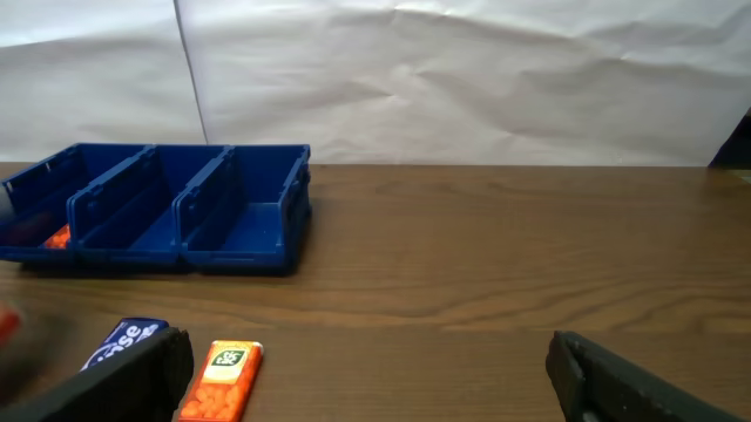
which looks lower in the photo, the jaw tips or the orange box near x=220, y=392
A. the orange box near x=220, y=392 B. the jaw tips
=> A
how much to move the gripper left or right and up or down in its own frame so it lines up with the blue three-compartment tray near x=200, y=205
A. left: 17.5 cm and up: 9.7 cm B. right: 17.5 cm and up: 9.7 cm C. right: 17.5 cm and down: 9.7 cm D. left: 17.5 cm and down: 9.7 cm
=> D
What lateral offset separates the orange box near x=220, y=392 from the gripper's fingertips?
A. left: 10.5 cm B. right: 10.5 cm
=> A
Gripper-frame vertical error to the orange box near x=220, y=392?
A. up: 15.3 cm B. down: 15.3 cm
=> B
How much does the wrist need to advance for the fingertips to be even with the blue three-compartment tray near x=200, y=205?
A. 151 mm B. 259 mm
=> B
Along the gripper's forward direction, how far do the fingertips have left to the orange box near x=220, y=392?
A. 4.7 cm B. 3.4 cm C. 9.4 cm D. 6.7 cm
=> C
